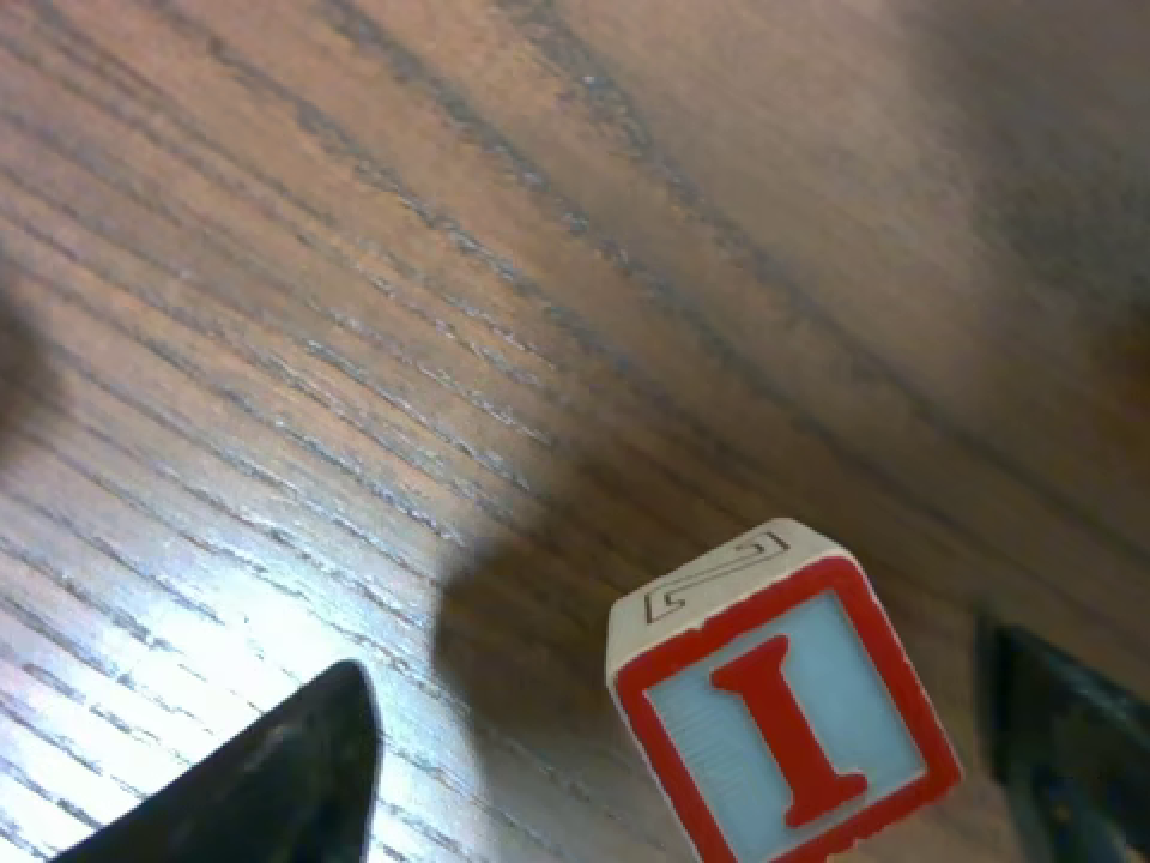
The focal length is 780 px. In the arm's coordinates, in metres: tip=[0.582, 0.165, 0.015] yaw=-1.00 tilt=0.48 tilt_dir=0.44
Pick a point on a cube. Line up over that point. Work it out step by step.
Cube: pixel (770, 696)
Where the gripper would land: (657, 713)
Gap right in the image ≈ 0.011 m
Gap up in the image ≈ 0.006 m
Image right, in the arm's axes = (cos(yaw), sin(yaw)) = (cos(-1.00), sin(-1.00)) = (0.540, -0.841)
Image up, in the arm's axes = (-sin(yaw), cos(yaw)) = (0.841, 0.540)
Move = gap right · image right + gap up · image up = 0.011 · (0.540, -0.841) + 0.006 · (0.841, 0.540) = (0.011, -0.006) m
Target = tip + move = (0.582, 0.165) + (0.011, -0.006) = (0.593, 0.159) m
Distance to move = √(0.011² + (-0.006)²) = 0.013 m
Lined up to begin with (within 0.02 m)? 0.013 < 0.02, so yes
